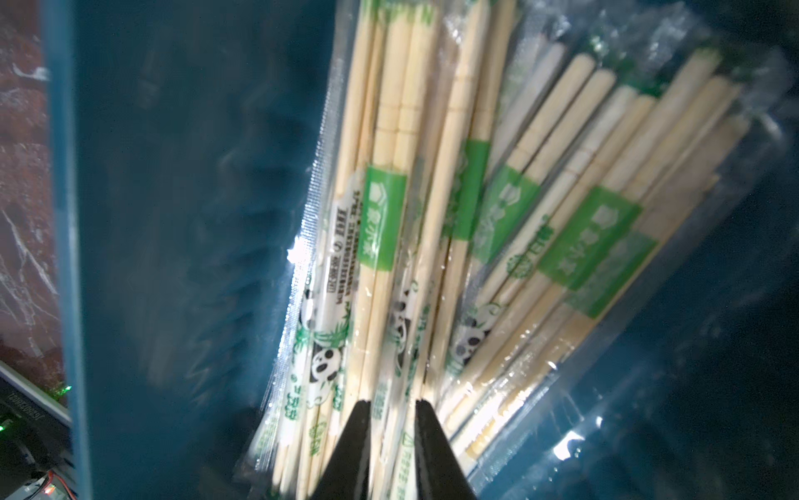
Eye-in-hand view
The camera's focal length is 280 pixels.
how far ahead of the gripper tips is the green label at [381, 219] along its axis Approximately 0.9 cm.
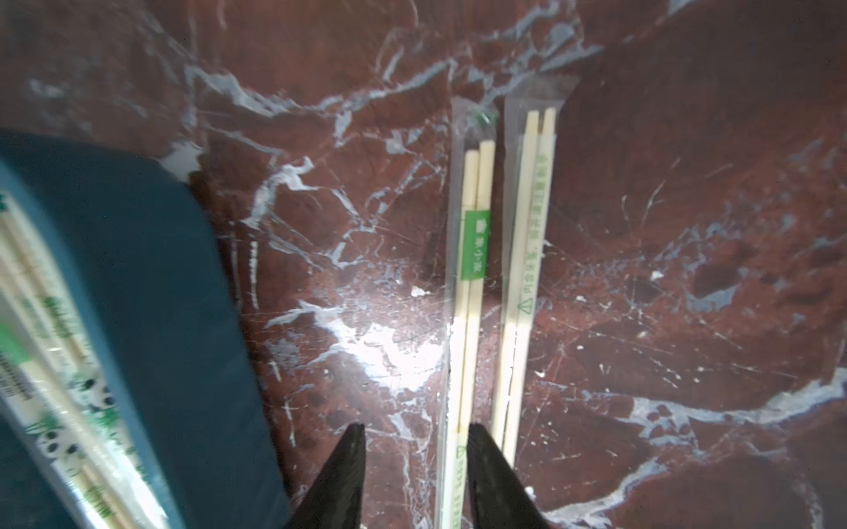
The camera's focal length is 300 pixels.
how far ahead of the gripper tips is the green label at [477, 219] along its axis Approximately 5.0 cm.
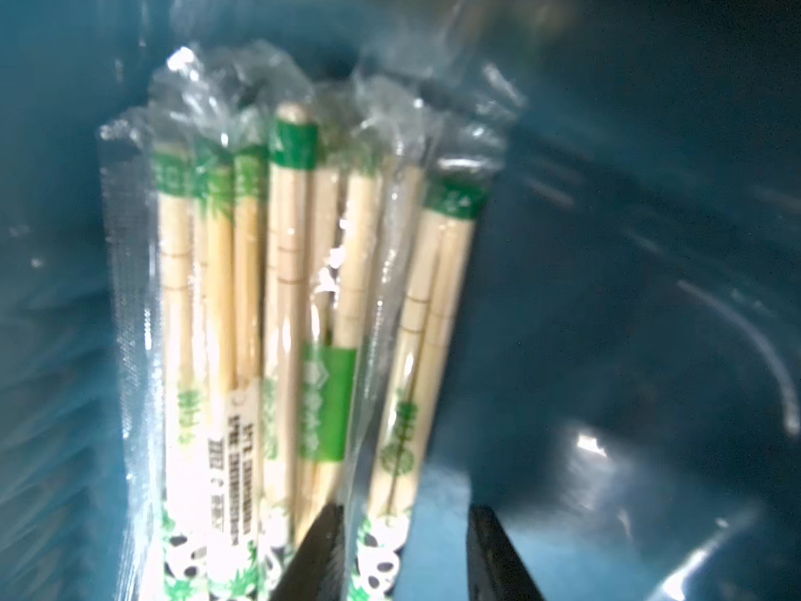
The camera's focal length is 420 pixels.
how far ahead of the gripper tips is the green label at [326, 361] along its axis Approximately 0.6 cm.
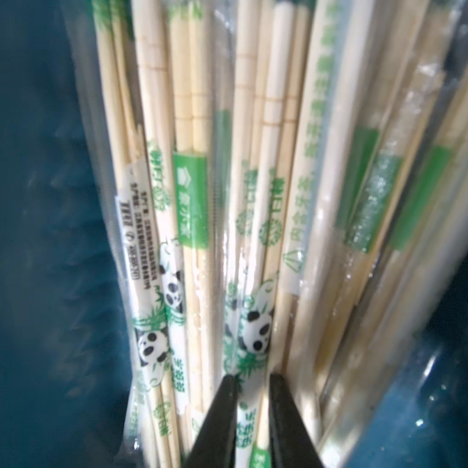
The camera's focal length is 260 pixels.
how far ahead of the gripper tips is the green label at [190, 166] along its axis Approximately 1.1 cm.
